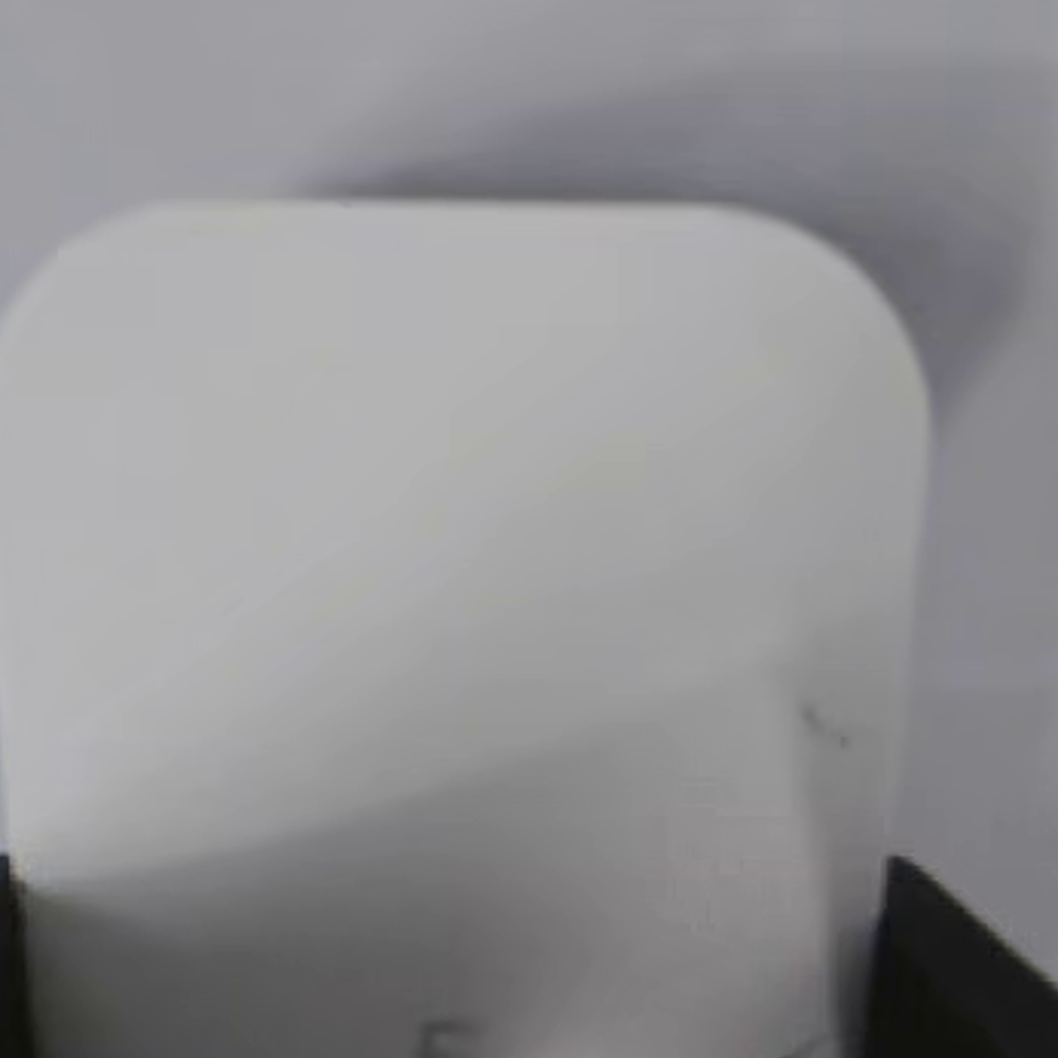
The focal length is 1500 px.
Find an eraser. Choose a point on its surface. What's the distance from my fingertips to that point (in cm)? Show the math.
Where the fingertips would meet: pixel (442, 946), depth ≈ 12.1 cm
Eraser: pixel (451, 723), depth ≈ 10.0 cm
Ahead = object depth - fingertip depth = 10.0 - 12.1 = -2.1 cm
Right of the fingertips ≈ 0.1 cm
Down from the fingertips ≈ -1.9 cm
Straight-line distance = sqrt(ahead^2 + right^2 + down^2) = sqrt((-2.1)^2 + 0.1^2 + (-1.9)^2) = 2.8 cm
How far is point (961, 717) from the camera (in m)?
0.14
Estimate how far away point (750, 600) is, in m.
0.10
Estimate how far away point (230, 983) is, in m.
0.11
